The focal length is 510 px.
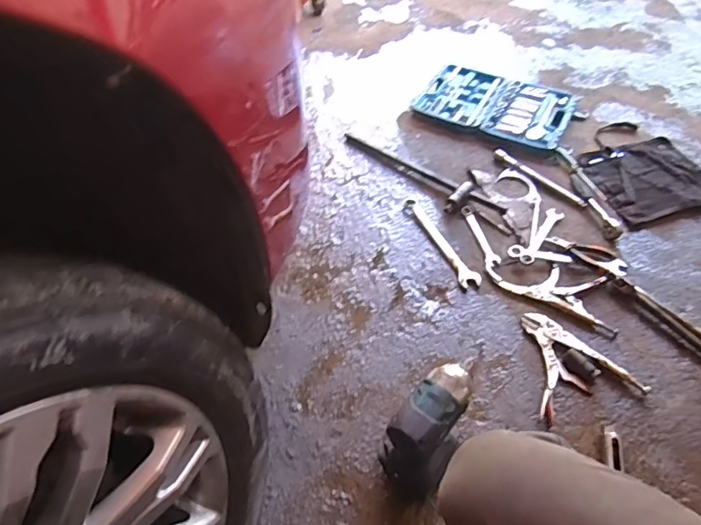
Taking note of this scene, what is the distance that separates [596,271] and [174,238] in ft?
2.874

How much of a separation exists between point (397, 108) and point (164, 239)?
109.2 cm

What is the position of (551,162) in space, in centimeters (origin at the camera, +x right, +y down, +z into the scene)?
(48.5, -24.2, 122.8)

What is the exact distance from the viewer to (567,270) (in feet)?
3.359

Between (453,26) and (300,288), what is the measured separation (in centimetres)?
120.0

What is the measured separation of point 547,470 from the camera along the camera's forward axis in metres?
0.399

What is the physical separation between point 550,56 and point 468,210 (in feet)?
2.516

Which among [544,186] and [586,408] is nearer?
[586,408]

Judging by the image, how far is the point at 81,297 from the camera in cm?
30.5

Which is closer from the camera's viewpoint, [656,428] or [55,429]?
[55,429]

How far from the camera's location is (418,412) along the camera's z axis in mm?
599

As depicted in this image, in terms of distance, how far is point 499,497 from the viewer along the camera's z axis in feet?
1.295

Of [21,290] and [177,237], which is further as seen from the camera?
[177,237]

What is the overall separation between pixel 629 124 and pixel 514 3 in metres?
0.724

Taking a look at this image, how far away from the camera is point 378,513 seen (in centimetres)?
74.0

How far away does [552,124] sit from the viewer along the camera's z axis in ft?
4.314

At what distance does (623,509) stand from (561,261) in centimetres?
71.5

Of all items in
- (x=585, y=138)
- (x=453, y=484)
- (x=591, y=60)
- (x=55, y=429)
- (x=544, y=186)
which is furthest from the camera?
(x=591, y=60)

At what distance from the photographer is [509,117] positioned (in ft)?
4.268

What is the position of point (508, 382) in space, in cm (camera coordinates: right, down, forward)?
(27.1, 20.5, 87.0)

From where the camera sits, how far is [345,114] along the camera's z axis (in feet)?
4.557

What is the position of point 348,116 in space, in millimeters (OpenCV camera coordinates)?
(-5, -396, 1381)

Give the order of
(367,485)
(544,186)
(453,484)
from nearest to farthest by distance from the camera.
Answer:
(453,484)
(367,485)
(544,186)
